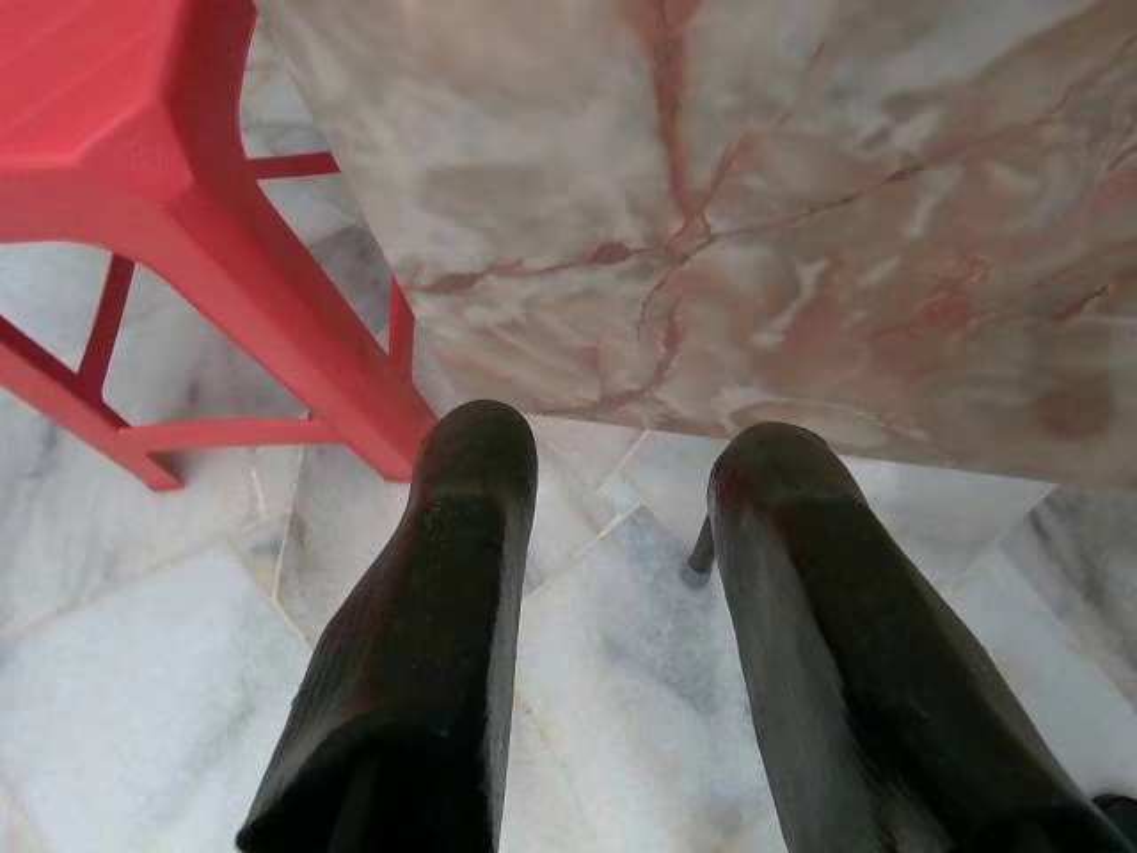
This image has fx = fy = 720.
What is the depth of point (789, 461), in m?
0.091
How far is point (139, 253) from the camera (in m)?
0.438
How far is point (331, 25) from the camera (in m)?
0.245
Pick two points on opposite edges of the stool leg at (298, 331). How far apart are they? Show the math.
Actual span ≈ 8.2 cm
Edges: (265, 367), (338, 289)
Span in pixels = √((338 − 265)² + (367 − 289)²) = 107 px
